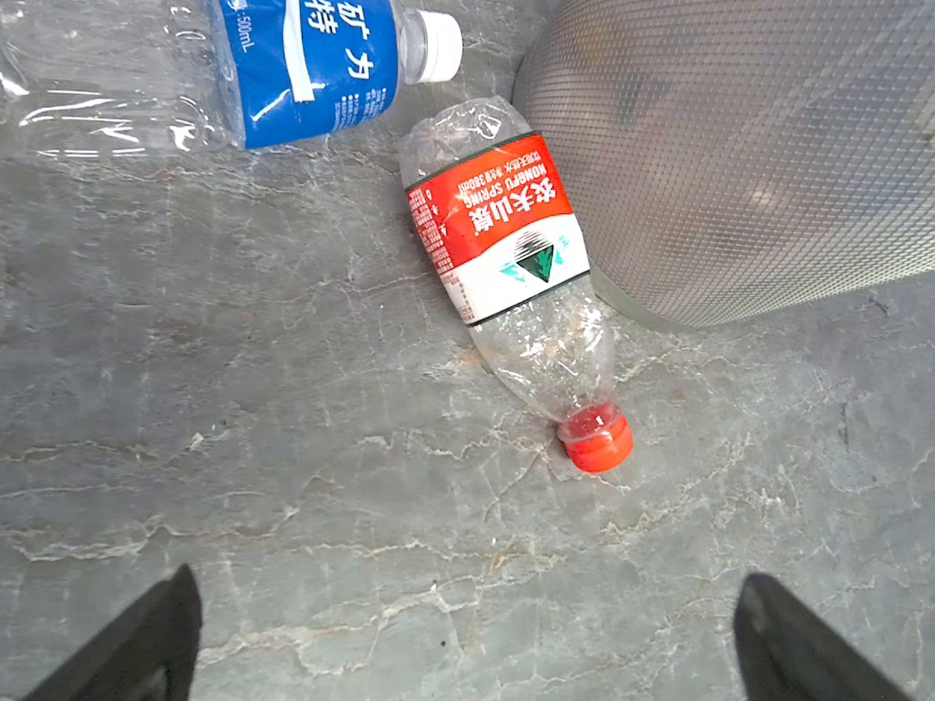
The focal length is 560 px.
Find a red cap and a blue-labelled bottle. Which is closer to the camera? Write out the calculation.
Red cap: pixel (600, 442), depth: about 26.1 cm
Blue-labelled bottle: pixel (268, 31), depth: about 22.0 cm
Comparison: 22.0 < 26.1
Answer: blue-labelled bottle
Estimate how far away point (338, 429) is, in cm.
23.6
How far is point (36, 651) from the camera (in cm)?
17.4
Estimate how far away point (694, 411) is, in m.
0.337
